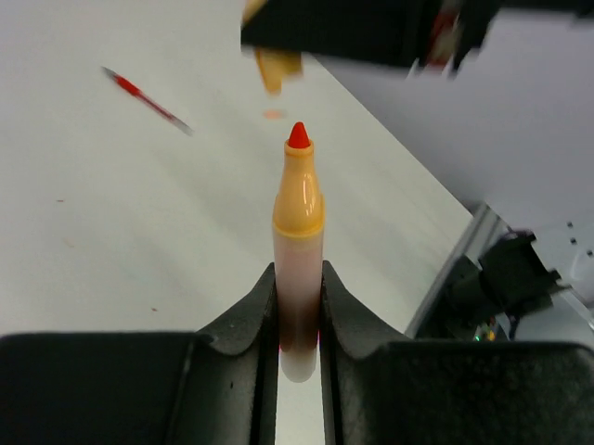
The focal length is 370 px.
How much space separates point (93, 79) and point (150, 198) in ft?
0.600

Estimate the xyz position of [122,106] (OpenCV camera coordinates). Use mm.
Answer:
(-216, -142, 436)

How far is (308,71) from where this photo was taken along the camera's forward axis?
69.2 centimetres

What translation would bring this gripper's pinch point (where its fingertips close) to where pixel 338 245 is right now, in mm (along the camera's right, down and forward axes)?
(49, 9, 328)

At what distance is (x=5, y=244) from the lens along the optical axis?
0.298 meters

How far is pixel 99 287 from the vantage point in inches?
12.36

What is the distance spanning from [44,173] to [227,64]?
34.1cm

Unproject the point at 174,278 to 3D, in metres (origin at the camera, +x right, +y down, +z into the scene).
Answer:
(-0.124, 0.053, 0.350)

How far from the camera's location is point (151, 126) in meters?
0.439

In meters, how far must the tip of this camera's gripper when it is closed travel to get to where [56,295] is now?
0.251

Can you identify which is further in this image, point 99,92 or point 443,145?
point 443,145

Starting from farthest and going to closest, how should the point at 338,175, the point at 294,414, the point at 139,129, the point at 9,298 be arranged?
the point at 338,175 > the point at 139,129 > the point at 294,414 > the point at 9,298

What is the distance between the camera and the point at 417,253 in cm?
54.5

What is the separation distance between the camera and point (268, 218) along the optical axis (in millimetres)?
447

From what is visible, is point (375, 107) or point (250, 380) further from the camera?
point (375, 107)

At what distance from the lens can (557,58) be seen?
1.861ft

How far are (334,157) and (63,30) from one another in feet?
1.316

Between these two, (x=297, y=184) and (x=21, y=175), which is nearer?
(x=297, y=184)

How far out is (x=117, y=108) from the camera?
1.405 feet

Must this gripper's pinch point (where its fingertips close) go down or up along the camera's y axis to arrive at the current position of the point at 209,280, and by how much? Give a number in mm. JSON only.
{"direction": "down", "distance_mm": 38}

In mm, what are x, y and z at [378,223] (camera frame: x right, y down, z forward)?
(113, 0, 541)

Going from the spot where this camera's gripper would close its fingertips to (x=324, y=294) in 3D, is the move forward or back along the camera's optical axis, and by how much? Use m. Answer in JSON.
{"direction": "back", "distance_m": 0.037}

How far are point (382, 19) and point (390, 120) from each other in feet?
2.188

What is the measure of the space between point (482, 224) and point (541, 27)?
0.333 meters

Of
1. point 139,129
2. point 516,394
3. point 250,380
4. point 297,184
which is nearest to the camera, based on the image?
point 516,394

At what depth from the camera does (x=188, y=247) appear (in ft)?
1.228

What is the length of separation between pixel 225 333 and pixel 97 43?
1.758 feet
